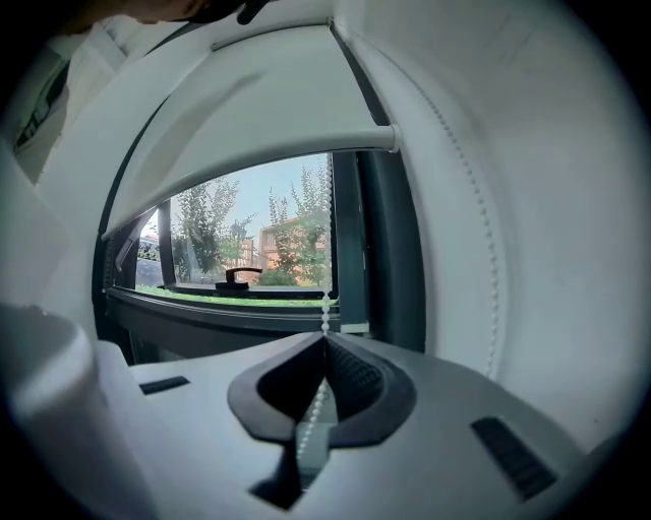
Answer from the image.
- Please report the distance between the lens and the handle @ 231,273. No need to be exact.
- The handle @ 231,273 appears at a camera distance of 43 centimetres.
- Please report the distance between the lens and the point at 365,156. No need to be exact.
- The point at 365,156 appears at a camera distance of 18 centimetres.
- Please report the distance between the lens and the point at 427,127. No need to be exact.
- The point at 427,127 appears at a camera distance of 10 centimetres.
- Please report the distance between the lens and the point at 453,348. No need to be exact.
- The point at 453,348 appears at a camera distance of 9 centimetres.
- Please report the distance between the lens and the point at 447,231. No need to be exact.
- The point at 447,231 appears at a camera distance of 10 centimetres.
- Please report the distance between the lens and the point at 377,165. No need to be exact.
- The point at 377,165 appears at a camera distance of 16 centimetres.
